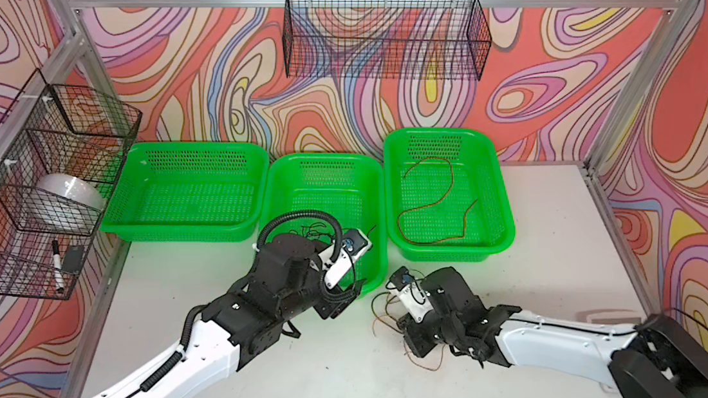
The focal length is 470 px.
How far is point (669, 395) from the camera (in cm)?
45.7
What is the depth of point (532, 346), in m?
0.601
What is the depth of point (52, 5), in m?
0.900
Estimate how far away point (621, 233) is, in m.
1.170
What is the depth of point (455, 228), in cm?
110.4
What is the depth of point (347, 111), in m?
1.159
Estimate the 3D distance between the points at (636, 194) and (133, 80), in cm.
119.7
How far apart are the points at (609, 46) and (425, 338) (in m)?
0.764
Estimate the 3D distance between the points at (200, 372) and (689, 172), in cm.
96.2
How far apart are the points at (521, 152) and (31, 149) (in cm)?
110.6
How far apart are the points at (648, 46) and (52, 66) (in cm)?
121.7
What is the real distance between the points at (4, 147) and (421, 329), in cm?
72.7
